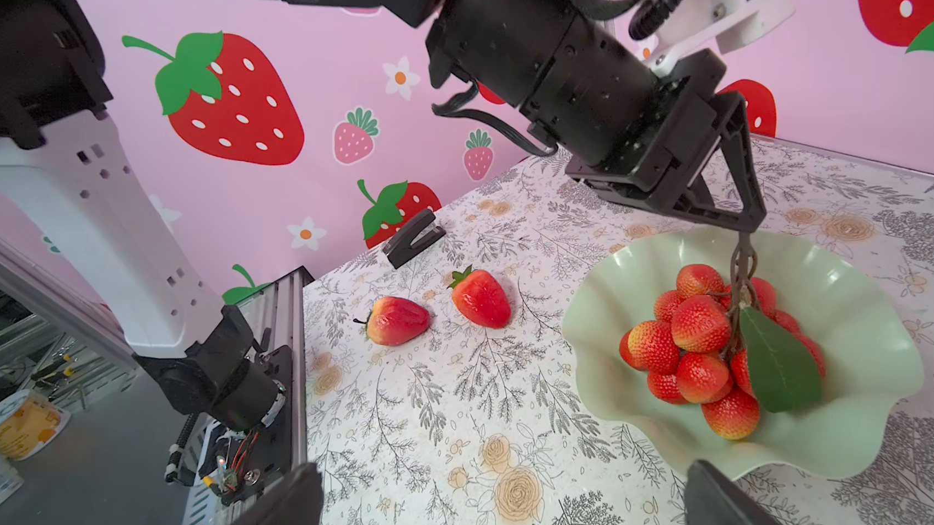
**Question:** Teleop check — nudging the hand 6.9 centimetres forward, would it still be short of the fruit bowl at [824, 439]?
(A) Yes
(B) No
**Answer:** A

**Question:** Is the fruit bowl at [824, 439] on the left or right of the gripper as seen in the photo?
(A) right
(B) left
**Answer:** A

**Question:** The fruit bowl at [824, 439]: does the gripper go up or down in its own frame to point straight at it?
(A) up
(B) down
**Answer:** B

